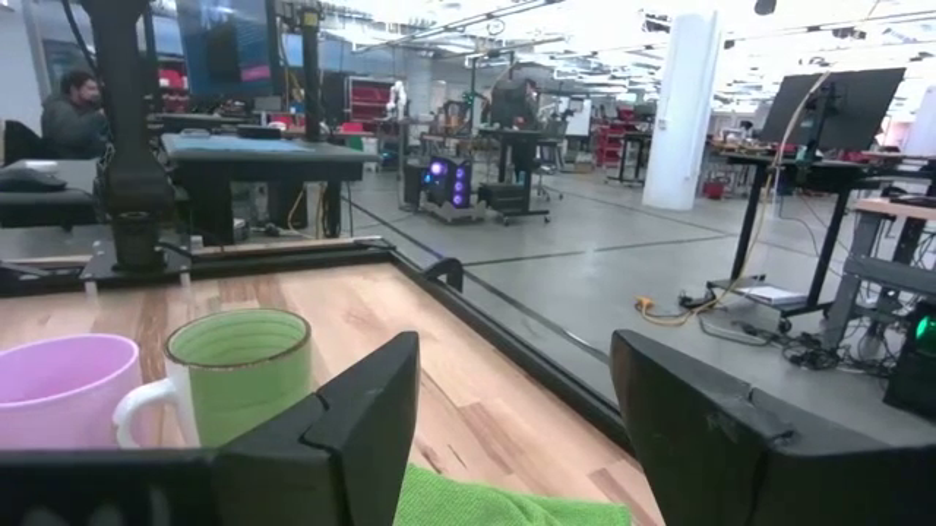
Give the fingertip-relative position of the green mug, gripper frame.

left 14.4 cm, then down 9.9 cm, then forward 14.0 cm

